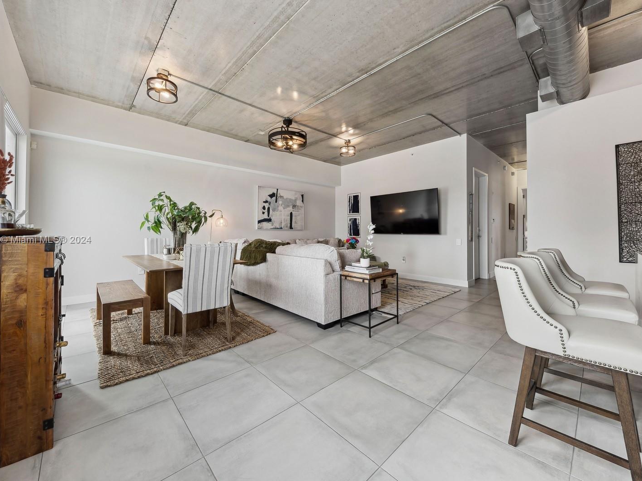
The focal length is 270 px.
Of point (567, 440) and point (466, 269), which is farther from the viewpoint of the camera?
point (466, 269)

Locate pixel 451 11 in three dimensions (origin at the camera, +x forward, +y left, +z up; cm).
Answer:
(244, -115, 205)

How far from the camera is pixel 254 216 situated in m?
6.12

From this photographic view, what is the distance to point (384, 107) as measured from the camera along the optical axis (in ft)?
14.2

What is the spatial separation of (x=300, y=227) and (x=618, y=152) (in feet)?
18.3

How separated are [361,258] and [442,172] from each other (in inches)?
155

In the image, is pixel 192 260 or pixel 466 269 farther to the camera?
pixel 466 269

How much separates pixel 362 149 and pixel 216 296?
17.1 feet

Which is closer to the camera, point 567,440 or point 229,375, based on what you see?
point 567,440

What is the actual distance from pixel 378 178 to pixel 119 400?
21.7 ft

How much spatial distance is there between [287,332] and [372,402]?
1.35 meters

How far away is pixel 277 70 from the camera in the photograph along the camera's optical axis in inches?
128

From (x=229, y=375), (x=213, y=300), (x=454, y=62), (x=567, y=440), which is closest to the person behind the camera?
(x=567, y=440)

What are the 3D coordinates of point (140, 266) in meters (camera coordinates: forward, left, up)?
(2.51, 1.77, -0.25)

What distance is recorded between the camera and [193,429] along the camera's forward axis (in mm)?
1452

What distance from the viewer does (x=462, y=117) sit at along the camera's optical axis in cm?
471

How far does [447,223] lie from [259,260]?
163 inches

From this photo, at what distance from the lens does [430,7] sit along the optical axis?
2392mm

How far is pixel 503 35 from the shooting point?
2.76 m

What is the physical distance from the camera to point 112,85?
3.51m

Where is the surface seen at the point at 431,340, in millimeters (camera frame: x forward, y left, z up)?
(2724, -1098, -1006)

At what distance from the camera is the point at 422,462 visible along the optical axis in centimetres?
129

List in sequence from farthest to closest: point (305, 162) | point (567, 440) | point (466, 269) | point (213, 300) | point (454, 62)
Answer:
point (305, 162)
point (466, 269)
point (454, 62)
point (213, 300)
point (567, 440)
